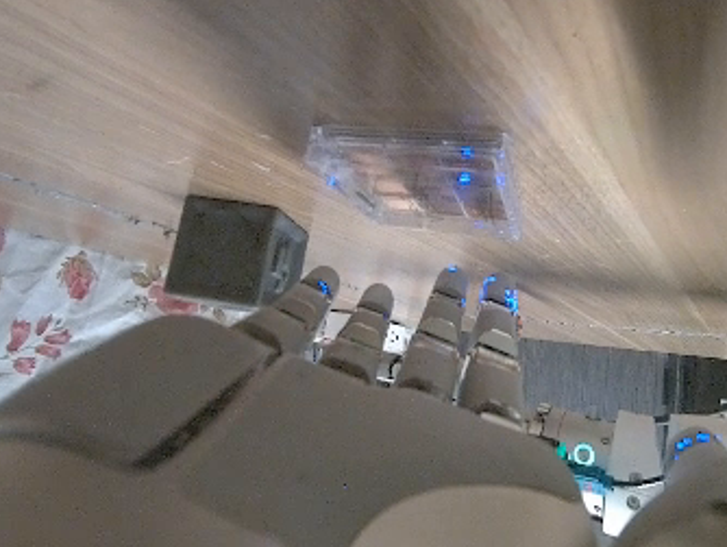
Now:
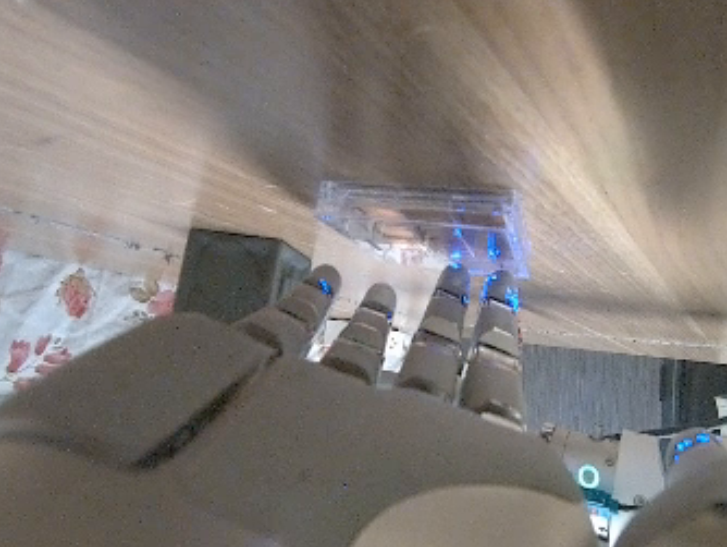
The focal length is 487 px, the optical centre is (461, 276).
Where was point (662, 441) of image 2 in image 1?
[661, 427]
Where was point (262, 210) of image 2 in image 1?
[257, 169]
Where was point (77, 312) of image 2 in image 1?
[78, 294]
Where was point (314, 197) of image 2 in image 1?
[305, 146]
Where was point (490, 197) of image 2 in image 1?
[481, 141]
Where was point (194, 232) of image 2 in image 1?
[191, 199]
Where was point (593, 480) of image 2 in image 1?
[588, 458]
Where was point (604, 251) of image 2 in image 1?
[597, 211]
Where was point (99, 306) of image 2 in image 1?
[100, 289]
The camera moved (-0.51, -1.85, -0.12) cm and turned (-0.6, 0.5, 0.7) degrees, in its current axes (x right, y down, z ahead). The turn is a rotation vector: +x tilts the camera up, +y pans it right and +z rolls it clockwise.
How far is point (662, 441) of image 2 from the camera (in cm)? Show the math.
In image 1: (661, 427)
Lens distortion: small, but non-square pixels can throw off triangulation
Depth ~ 32.9 cm
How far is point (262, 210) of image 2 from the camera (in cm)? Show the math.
In image 1: (257, 169)
Lens distortion: small, but non-square pixels can throw off triangulation
Depth ~ 21.9 cm
